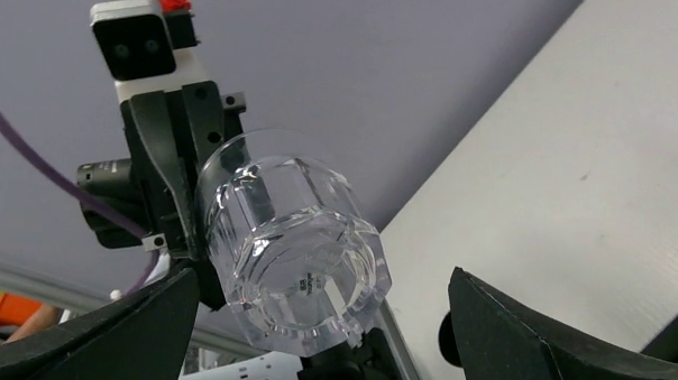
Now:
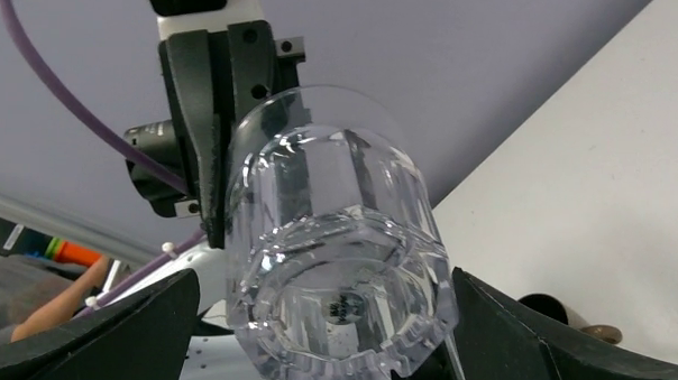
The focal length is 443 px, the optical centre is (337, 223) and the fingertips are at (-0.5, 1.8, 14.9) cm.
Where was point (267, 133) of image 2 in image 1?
[228, 170]
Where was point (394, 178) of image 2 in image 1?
[335, 188]
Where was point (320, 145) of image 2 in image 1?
[278, 169]
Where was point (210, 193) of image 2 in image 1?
[188, 217]
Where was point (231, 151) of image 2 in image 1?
[200, 185]
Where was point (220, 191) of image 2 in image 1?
[196, 216]
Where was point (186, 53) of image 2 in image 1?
[148, 109]
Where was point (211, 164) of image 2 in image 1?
[184, 195]
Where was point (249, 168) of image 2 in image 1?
[222, 194]
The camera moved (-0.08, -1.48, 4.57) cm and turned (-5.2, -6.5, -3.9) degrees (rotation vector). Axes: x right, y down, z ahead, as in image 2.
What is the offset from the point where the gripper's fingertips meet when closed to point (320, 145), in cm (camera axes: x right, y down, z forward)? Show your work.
In image 1: (278, 169)
Lens distortion: too large to triangulate
Depth by eye: about 14.0 cm
Right of the camera = (x - centre x) * depth / focal length = (320 - 337) * 14.0 / 443 = -0.5 cm
Down from the camera = (y - centre y) * depth / focal length = (145 - 223) * 14.0 / 443 = -2.5 cm
From the fingertips = (right, down, depth) - fingertips = (-0.5, -2.5, 14.0) - (-0.5, 1.8, 14.9) = (0.0, -4.3, -0.9) cm
Between the fingers? no
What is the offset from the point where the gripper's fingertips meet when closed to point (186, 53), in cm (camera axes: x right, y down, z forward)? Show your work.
In image 1: (148, 109)
Lens distortion: small
With the camera's turn undone = (148, 109) rotated by (5.2, 6.5, 3.9) degrees = (210, 60)
Disparity in x = 210 - 186 = 24 px
Pixels from centre = 210 - 337 = -127 px
Depth = (focal length * move right - pixels from centre * move ahead) / disparity = (443 * (-0.08) - (-127) * 4.57) / 24 = (-35.44 - (-580.39)) / 24 = 544.95 / 24 = 22.7 cm
Right of the camera = (x - centre x) * depth / focal length = (186 - 337) * 22.7 / 443 = -7.7 cm
Down from the camera = (y - centre y) * depth / focal length = (53 - 223) * 22.7 / 443 = -8.7 cm
From the fingertips = (right, down, depth) - fingertips = (-7.7, -8.7, 22.7) - (-0.5, 1.8, 14.9) = (-7.2, -10.5, 7.8) cm
Between the fingers? no
